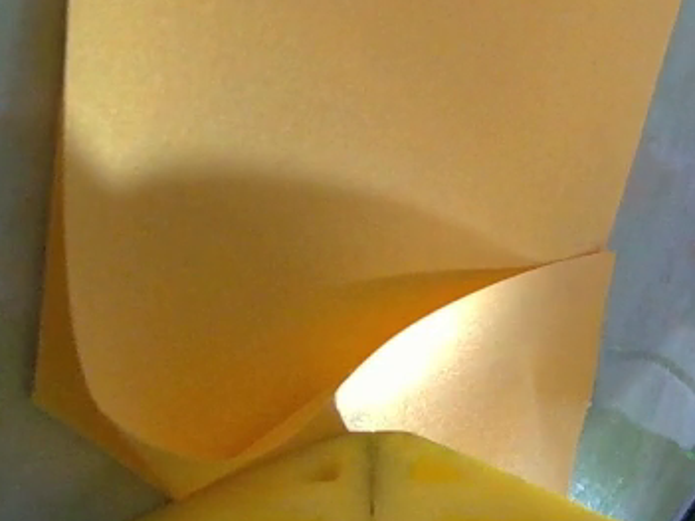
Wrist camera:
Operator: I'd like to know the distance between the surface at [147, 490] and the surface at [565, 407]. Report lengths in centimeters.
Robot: 9.1 cm
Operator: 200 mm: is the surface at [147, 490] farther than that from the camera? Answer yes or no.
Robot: no
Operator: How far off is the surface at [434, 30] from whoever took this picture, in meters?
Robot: 0.079 m from the camera.
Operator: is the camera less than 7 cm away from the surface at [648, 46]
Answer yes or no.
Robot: no
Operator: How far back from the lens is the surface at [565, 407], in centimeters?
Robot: It's 14.3 cm away.
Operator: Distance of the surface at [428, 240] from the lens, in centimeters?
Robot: Estimated at 9.2 cm.
